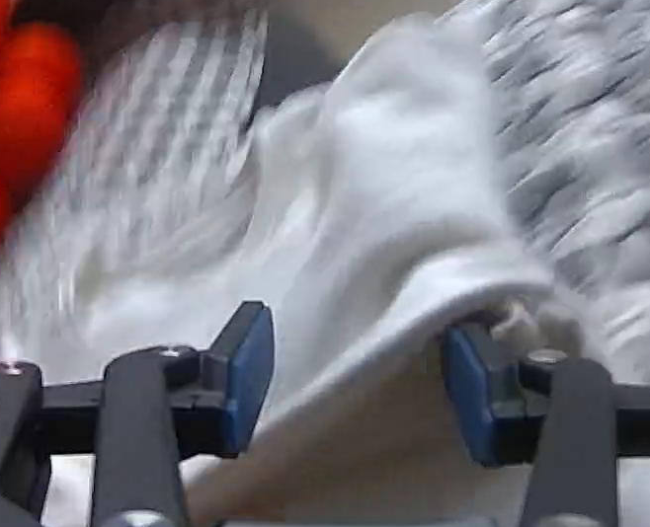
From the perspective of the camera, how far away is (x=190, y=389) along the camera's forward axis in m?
0.105

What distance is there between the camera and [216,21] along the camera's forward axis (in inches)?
28.50

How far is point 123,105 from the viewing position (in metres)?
0.660

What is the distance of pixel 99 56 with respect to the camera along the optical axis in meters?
0.782

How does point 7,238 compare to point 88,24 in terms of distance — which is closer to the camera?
point 7,238

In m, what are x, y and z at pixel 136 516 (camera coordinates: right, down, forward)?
(-0.018, 0.025, 0.066)

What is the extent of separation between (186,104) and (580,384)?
59.4cm

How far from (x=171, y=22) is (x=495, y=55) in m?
0.573

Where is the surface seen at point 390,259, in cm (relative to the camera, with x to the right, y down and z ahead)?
(1.4, -0.1, 15.4)

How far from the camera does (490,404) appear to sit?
0.097m

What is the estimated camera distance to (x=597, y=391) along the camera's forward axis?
0.089 meters

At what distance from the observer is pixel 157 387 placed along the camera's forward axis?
0.094m

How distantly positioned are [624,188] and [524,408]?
0.099m

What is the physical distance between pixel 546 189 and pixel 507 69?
0.062 m

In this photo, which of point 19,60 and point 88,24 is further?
point 88,24

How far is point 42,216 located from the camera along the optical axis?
605mm

